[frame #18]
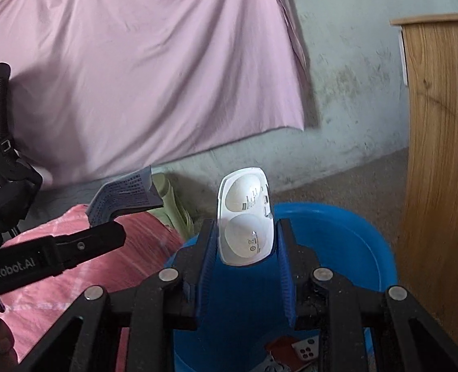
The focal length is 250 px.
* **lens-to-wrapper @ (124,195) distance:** 6.8 inches
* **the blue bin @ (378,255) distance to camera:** 8.3 inches
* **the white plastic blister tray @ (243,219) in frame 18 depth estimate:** 4.8 inches
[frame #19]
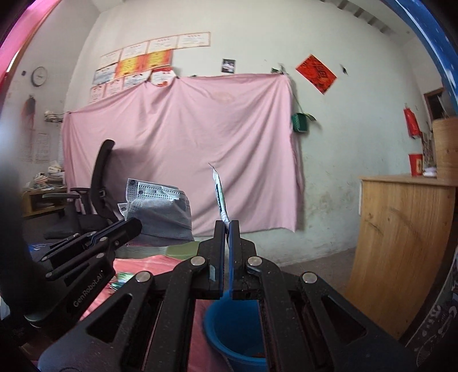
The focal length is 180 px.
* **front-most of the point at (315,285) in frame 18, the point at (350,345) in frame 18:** the point at (350,345) in frame 18
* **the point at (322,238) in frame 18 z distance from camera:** 12.2 inches
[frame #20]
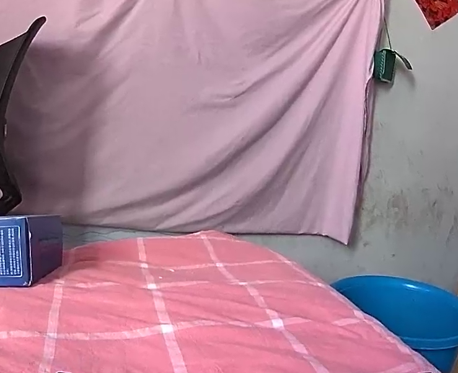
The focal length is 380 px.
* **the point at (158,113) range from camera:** 50.1 inches
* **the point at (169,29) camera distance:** 49.2 inches
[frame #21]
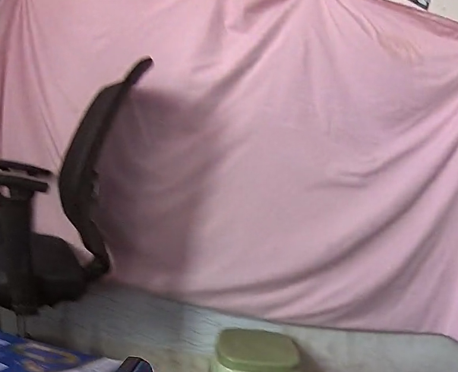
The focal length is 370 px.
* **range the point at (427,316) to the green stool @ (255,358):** 25.1 inches
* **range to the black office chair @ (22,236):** 23.6 inches
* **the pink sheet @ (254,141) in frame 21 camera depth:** 42.7 inches
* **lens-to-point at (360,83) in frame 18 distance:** 42.6 inches
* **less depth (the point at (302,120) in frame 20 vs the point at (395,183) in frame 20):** the point at (302,120) in frame 20
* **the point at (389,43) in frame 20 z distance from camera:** 58.7 inches
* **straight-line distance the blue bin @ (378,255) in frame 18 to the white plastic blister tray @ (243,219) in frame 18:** 7.0 inches
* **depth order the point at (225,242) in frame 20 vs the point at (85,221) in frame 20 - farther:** the point at (85,221) in frame 20
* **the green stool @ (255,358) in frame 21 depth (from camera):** 34.5 inches
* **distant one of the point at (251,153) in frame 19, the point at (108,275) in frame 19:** the point at (251,153) in frame 19
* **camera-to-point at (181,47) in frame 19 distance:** 45.0 inches
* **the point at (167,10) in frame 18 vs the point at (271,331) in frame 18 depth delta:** 16.0 inches
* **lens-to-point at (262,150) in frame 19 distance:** 44.5 inches
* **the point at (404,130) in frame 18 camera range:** 48.5 inches
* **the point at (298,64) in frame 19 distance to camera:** 46.4 inches
